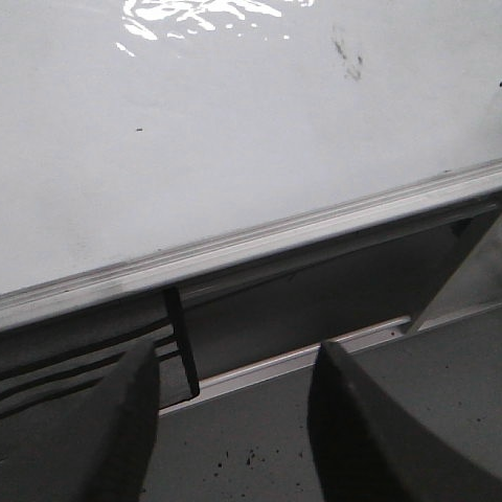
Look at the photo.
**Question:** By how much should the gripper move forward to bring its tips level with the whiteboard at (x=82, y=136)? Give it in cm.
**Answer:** Approximately 15.0 cm.

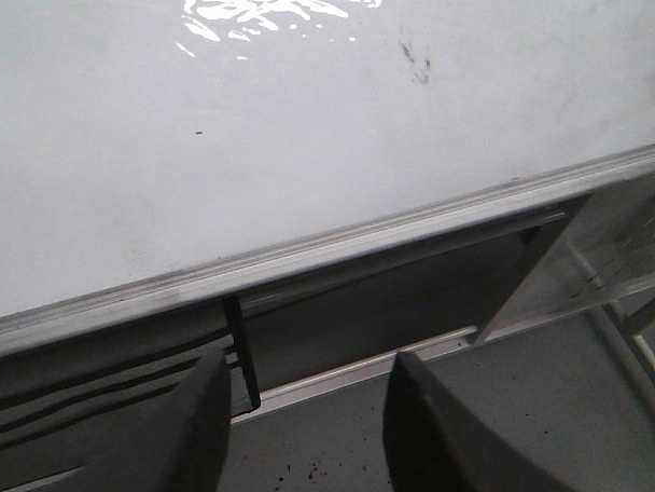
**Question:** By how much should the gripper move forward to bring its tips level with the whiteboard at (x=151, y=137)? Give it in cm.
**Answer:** Approximately 14.9 cm.

